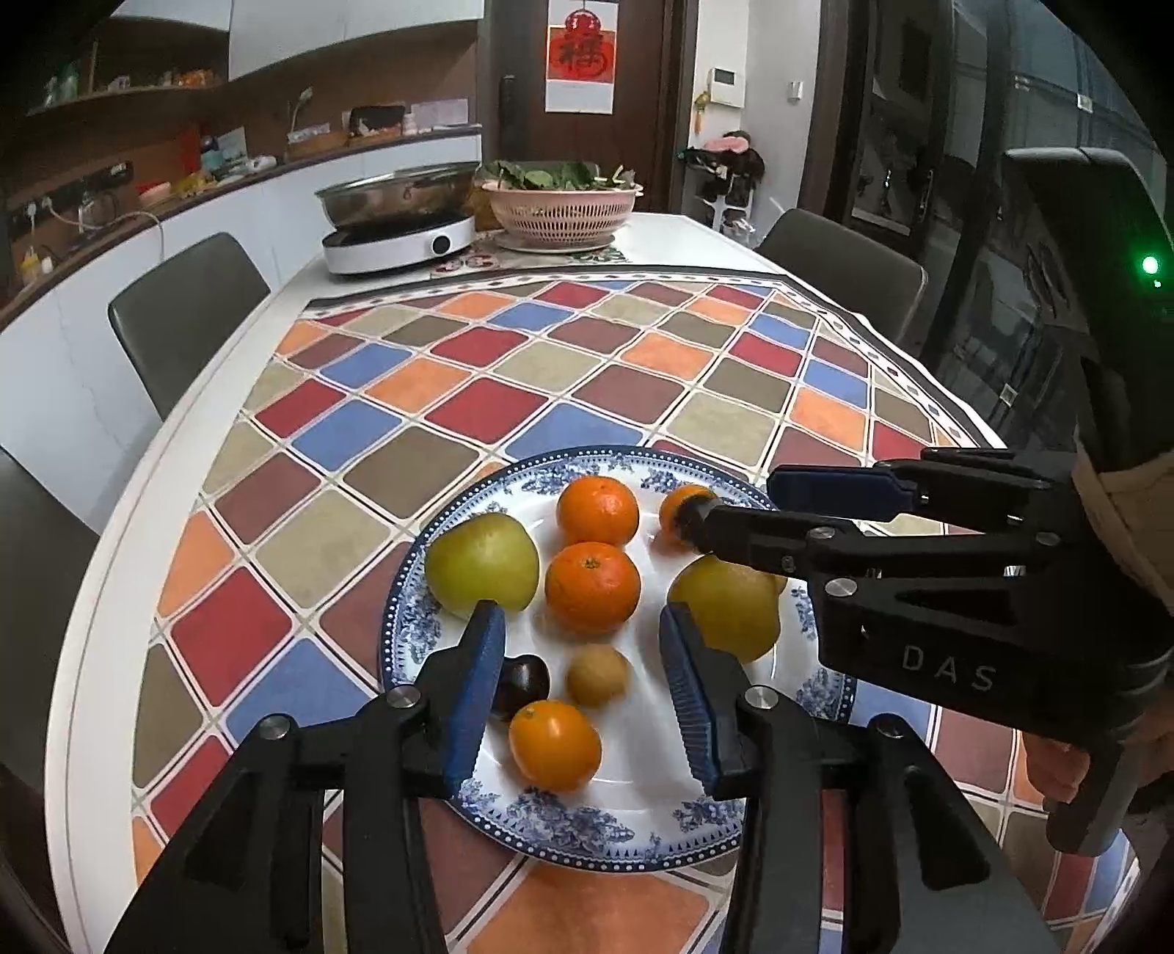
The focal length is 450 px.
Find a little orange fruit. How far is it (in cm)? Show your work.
Location: (596, 508)
Opposite edges: (557, 508), (638, 512)
Size in pixels = √((638 - 557)² + (512 - 508)²) = 81 px
Actual size ≈ 3.8 cm
Distance = focal length × actual size / size in pixels = 450 × 3.8 / 81 = 21.1 cm
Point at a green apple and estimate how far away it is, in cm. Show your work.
Location: (486, 558)
Opposite edges: (425, 572), (538, 557)
Size in pixels = √((538 - 425)² + (572 - 557)²) = 114 px
Actual size ≈ 4.7 cm
Distance = focal length × actual size / size in pixels = 450 × 4.7 / 114 = 18.6 cm
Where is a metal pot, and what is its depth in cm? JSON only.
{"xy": [405, 197], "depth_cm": 47.2}
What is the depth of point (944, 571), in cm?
7.4
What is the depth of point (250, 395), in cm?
33.5
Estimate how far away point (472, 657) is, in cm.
9.6
